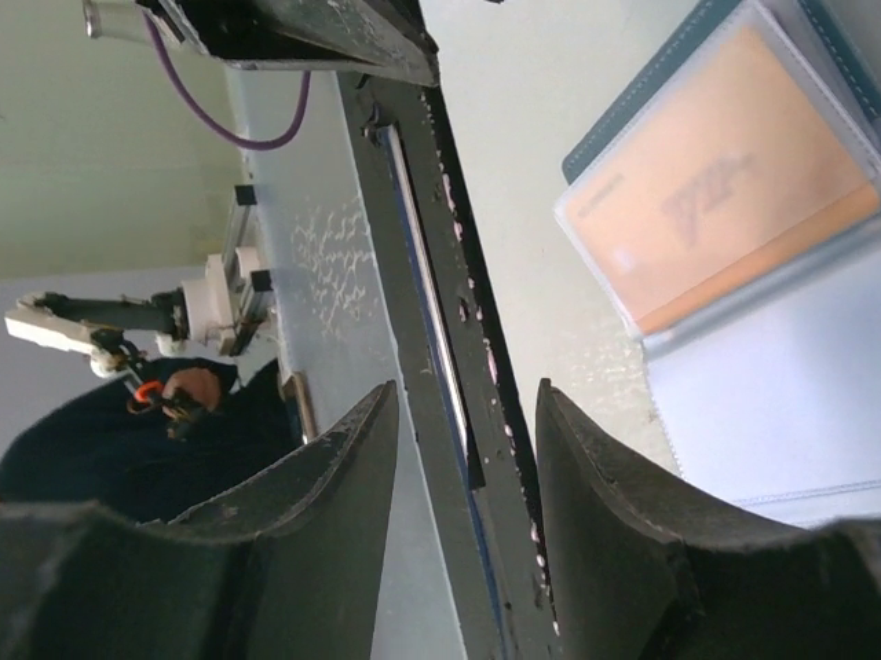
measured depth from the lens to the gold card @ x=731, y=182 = 16.3 cm
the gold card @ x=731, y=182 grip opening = 7.9 cm
